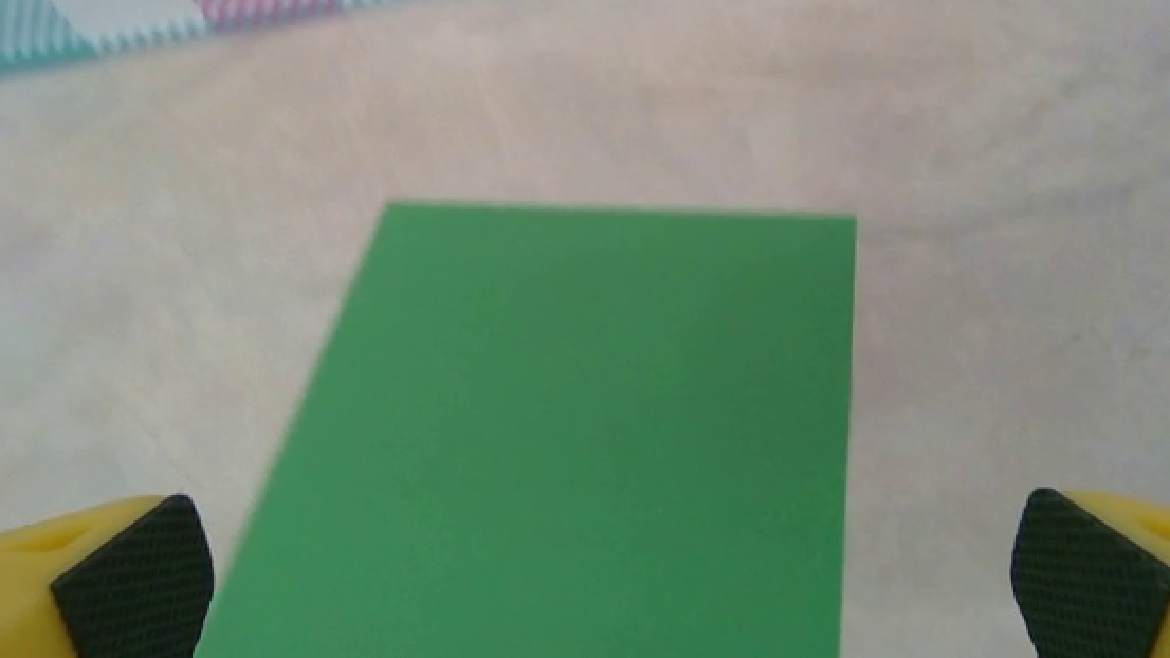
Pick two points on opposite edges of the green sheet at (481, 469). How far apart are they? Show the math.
Physical span ≈ 19.4 cm
Edges: (278, 464), (842, 480)
Span in the image = √((842 - 278)² + (480 - 464)²) = 564 px
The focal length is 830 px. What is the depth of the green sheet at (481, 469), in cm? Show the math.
Distance from the camera = focal length × physical span / span in the image = 830 × 19.4 / 564 = 28.5 cm
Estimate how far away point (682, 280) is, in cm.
30.7
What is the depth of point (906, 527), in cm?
23.9
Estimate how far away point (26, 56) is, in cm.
53.0
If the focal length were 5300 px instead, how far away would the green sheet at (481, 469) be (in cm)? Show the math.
Distance from the camera = focal length × physical span / span in the image = 5300 × 19.4 / 564 = 182.3 cm
